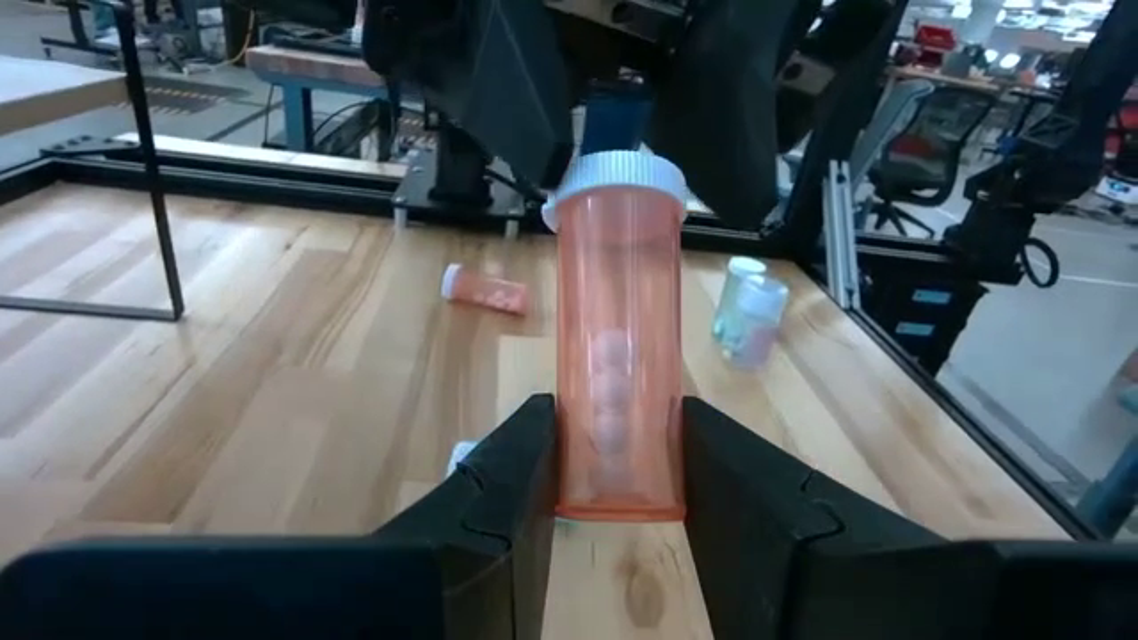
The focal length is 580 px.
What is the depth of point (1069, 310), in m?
2.944
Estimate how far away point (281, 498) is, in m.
0.255
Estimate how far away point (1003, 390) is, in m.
2.129
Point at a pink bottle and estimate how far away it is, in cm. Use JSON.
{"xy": [614, 210], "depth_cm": 10.7}
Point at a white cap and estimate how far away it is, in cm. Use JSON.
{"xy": [765, 294], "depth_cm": 38.5}
